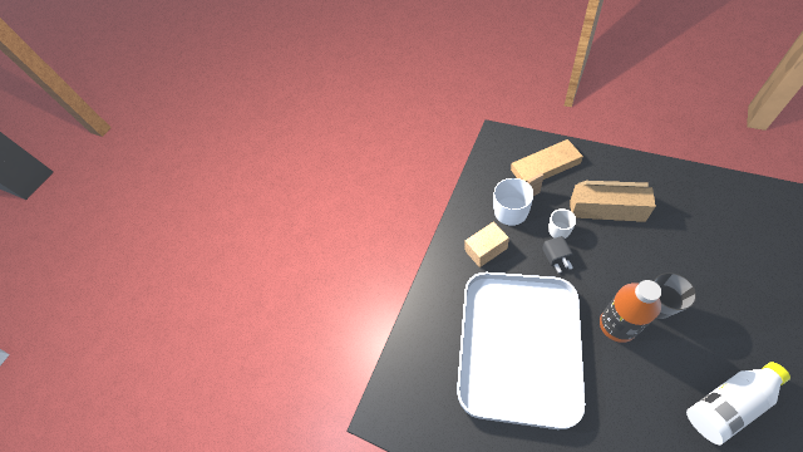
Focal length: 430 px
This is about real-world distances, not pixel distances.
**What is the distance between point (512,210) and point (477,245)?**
9.5 centimeters

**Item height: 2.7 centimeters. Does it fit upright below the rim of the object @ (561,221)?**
Yes

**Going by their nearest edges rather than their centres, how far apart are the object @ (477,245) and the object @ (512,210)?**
2.7 centimeters

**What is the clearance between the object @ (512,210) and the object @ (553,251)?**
6.6 centimeters

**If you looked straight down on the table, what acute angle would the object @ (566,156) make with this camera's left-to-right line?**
22 degrees

